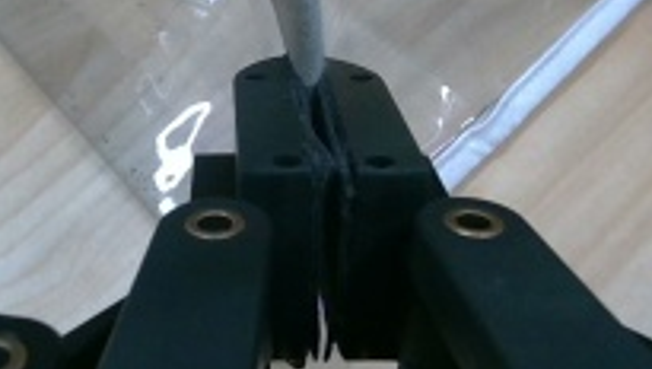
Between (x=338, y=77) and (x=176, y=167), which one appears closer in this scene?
(x=338, y=77)

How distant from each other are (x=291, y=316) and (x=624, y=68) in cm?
18.9

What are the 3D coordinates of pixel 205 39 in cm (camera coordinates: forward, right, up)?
(23.4, -4.2, 5.0)

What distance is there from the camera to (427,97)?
226mm

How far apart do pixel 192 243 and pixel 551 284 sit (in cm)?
3.7

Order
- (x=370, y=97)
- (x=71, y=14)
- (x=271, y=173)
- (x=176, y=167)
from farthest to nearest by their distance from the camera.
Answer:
(x=71, y=14) > (x=176, y=167) > (x=370, y=97) > (x=271, y=173)

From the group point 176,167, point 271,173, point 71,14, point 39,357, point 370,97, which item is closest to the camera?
point 39,357

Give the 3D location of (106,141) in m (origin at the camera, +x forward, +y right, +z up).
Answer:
(0.212, -0.069, 0.014)

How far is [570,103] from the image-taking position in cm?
22.7

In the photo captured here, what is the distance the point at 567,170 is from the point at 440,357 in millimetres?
148

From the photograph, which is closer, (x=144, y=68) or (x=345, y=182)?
(x=345, y=182)

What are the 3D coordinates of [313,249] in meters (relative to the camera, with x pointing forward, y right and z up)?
(0.087, -0.002, -0.008)

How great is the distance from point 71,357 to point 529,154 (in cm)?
17.6

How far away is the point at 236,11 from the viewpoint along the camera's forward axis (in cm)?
24.1

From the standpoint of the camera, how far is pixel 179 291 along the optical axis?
68mm

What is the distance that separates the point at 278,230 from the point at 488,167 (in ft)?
0.459

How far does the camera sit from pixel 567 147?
219 mm

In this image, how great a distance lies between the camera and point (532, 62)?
23.5cm

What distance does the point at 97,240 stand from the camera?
19.6 centimetres

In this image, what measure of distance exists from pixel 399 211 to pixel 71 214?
0.460 feet

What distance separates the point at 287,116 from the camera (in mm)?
100

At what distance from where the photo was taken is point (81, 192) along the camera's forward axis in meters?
0.203

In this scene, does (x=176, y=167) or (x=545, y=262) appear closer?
(x=545, y=262)
